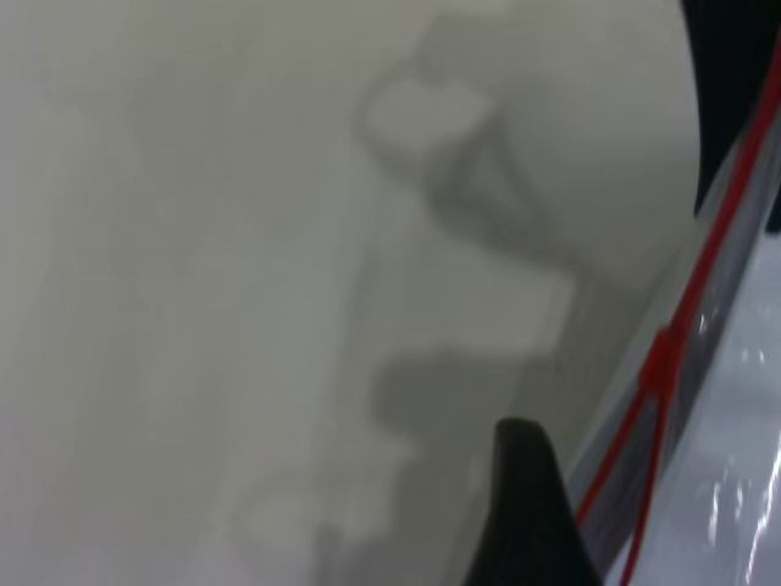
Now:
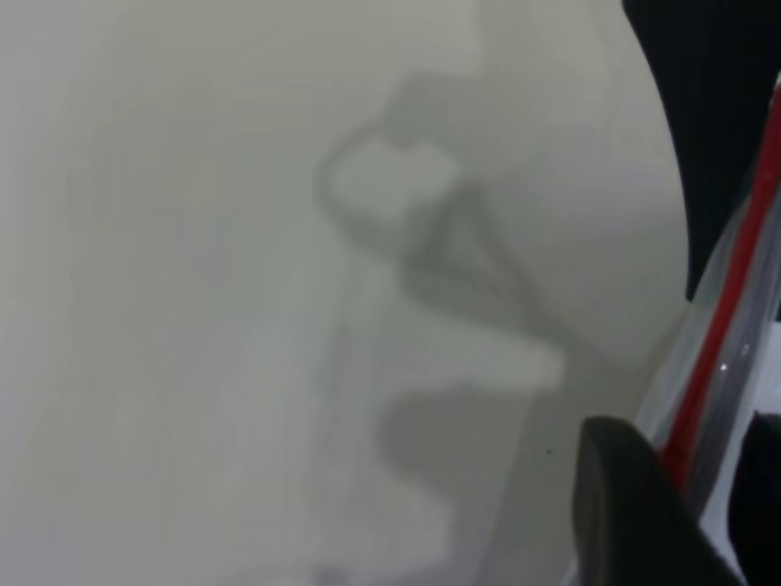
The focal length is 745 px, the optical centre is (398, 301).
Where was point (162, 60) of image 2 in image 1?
out of view
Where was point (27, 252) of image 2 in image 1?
[77, 174]
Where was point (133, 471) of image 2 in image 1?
[179, 378]
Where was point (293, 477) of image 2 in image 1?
[326, 387]
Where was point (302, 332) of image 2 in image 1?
[335, 256]
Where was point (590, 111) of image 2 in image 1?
[611, 56]
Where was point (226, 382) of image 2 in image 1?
[265, 300]
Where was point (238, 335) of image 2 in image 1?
[276, 257]
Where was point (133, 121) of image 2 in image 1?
[177, 53]
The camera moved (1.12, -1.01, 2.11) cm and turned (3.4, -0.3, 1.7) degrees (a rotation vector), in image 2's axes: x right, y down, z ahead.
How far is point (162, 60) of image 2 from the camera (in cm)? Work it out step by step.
Same point in image 1: out of view, so can't triangulate
Depth ≈ 28.5 cm
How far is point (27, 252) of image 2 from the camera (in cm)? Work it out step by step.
Same point in image 1: (77, 174)
Lens distortion: small
Without the rotation = (77, 174) rotated by (-3.4, 0.3, -1.7) degrees = (81, 229)
Shift in x = 81 - 27 = 54 px
Pixels from centre = 81 - 398 = -317 px
Depth = (focal length × move right - pixels from centre × move ahead) / shift = (745 × 1.12 - (-317) × 2.11) / 54 = (834.4 - (-668.87)) / 54 = 1503.27 / 54 = 27.8 cm
